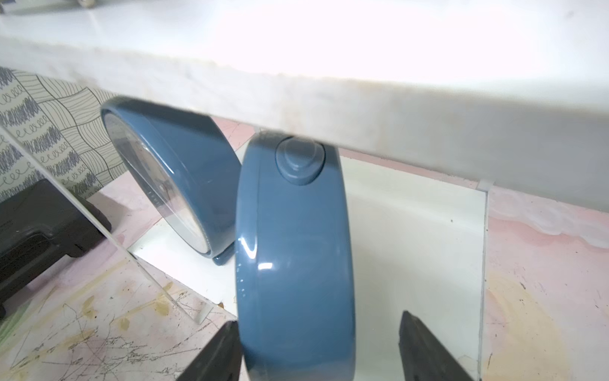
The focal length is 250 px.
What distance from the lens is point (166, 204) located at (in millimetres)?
227

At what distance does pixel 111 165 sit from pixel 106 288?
341 millimetres

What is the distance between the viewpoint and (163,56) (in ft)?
0.172

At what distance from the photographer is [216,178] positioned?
15.8 centimetres

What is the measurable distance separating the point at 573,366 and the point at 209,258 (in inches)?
15.90

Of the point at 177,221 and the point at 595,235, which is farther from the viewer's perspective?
the point at 595,235

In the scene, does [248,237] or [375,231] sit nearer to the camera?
[248,237]

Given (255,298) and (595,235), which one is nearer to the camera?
(255,298)

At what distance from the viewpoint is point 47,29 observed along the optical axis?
0.272 ft

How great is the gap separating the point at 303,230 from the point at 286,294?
0.019 m

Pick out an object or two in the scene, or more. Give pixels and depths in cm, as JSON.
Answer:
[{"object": "round shiny blue clock", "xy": [297, 264], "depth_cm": 7.8}]

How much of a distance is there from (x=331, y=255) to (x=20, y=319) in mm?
542

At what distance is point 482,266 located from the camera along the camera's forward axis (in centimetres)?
18.9

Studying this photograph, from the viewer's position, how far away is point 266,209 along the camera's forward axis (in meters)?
0.083

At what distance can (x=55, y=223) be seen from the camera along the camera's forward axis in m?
0.423

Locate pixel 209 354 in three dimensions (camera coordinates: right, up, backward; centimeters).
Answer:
(-2.8, -4.6, -7.7)

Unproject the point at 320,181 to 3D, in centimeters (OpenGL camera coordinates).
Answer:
(0.6, 0.3, -8.5)

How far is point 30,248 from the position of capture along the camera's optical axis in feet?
1.373
